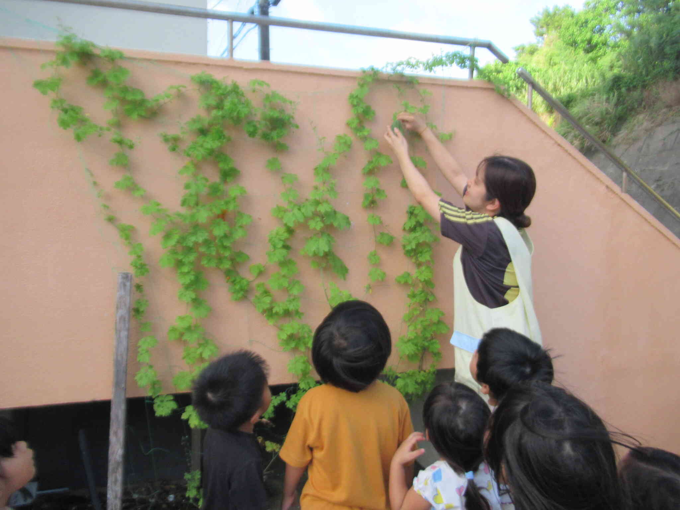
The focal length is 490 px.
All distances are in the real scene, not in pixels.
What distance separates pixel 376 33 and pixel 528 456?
107 inches

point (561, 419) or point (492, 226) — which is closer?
point (561, 419)

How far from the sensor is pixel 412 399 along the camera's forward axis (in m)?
3.43

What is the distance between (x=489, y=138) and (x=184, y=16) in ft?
6.96

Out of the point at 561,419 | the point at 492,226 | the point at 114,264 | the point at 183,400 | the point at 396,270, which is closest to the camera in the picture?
the point at 561,419

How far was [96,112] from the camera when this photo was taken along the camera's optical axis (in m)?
2.69

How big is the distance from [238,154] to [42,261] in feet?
3.99

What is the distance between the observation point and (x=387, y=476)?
2115 mm

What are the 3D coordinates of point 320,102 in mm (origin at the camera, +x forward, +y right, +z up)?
(3084, -124, 960)

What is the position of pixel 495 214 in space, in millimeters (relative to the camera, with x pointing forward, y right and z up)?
(2529, 803, 208)

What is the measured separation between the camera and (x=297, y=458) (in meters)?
2.05

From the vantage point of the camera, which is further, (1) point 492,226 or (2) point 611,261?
(2) point 611,261

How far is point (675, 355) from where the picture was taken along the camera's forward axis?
13.1ft

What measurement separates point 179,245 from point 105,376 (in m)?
0.84

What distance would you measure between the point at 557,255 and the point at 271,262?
2.15 meters

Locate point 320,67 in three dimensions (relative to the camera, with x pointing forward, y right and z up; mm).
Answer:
(3055, -123, 1168)

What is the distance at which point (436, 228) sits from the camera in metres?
3.31

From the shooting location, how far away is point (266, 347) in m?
3.01

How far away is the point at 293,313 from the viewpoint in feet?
9.89

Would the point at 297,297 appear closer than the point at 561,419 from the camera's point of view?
No

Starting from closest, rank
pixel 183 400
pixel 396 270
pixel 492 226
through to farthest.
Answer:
1. pixel 492 226
2. pixel 396 270
3. pixel 183 400

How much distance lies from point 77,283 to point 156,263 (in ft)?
1.38

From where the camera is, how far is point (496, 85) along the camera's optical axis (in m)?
3.41
